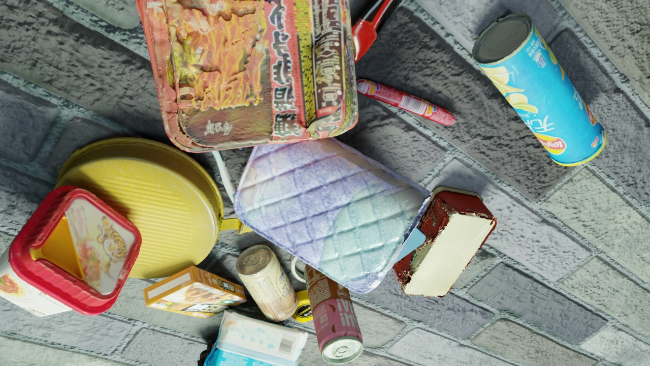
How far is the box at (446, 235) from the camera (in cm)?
68.9
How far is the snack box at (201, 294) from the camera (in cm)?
65.0
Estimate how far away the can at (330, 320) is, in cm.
64.2
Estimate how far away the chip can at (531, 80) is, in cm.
55.9
